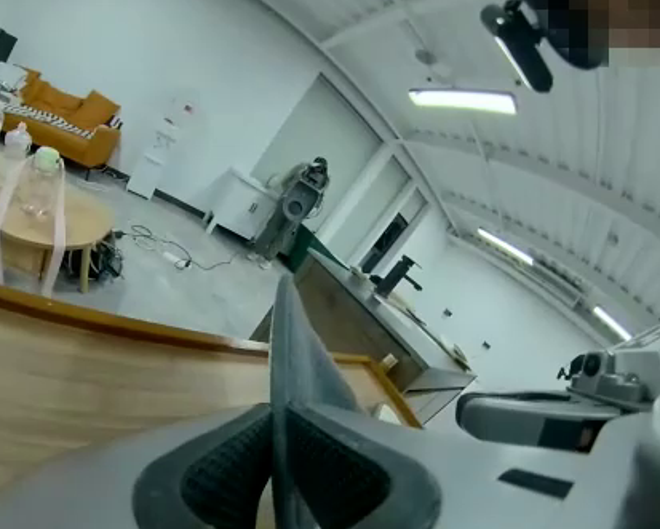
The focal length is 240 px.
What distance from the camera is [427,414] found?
823 millimetres

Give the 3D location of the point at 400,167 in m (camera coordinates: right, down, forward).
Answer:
(1.253, -1.690, 4.173)

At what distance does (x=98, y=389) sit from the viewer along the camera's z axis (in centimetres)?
10.1

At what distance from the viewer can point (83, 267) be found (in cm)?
66.8

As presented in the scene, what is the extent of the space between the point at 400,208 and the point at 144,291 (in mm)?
4259

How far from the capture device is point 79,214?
0.50 metres

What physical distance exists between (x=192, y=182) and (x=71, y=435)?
306.0 cm

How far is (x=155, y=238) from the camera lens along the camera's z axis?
1563mm

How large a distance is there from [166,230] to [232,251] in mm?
779

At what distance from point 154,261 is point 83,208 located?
0.87m

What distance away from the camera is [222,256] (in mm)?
2195

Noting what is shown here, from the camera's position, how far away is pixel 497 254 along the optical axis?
4491mm

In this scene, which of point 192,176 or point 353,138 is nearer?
point 192,176

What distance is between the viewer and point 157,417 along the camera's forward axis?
120 millimetres

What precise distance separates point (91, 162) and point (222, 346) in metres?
2.64

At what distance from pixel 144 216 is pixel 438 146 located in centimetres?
360.5

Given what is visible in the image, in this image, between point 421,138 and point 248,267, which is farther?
point 421,138

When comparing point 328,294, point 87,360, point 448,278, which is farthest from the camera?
point 448,278

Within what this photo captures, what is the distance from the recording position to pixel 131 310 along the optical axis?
2.869 ft

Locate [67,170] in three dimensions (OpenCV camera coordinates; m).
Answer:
(-2.305, -0.965, 1.348)

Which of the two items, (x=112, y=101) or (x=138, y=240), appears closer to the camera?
(x=138, y=240)

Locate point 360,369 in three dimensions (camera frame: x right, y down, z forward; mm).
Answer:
(59, 185, 409)

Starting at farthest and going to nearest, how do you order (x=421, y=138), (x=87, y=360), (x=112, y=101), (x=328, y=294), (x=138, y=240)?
(x=421, y=138)
(x=112, y=101)
(x=138, y=240)
(x=328, y=294)
(x=87, y=360)
